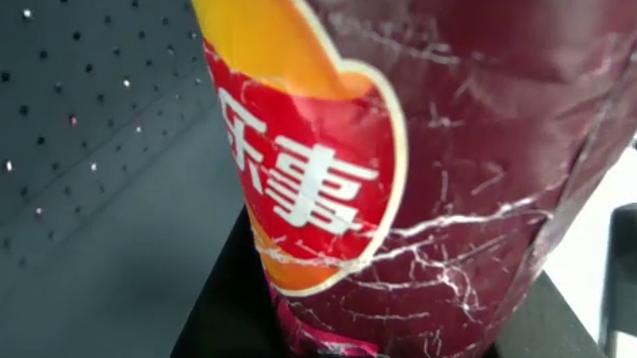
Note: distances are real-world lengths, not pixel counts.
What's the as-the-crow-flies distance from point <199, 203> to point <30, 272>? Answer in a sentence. Point <199, 203> and point <30, 272> sit about 5.0 in from each other.
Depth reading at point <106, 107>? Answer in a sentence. From the viewpoint of this photo, point <106, 107> is 12.3 in away.
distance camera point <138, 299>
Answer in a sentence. Seen from the camera, point <138, 299> lies at a depth of 12.4 in.
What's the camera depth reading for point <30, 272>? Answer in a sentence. Point <30, 272> lies at roughly 12.2 in from the camera.
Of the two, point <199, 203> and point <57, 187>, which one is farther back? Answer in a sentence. Comparing point <199, 203> with point <57, 187>, the object at greater depth is point <199, 203>.
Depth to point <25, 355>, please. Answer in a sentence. The distance from the camera to point <25, 355> is 11.0 in.
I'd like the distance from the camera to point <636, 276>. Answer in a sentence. The distance between the lens and point <636, 276> is 17.8 in.
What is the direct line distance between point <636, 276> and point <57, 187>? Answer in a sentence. The real-world distance between point <636, 276> and point <57, 187> is approximately 21.2 in.
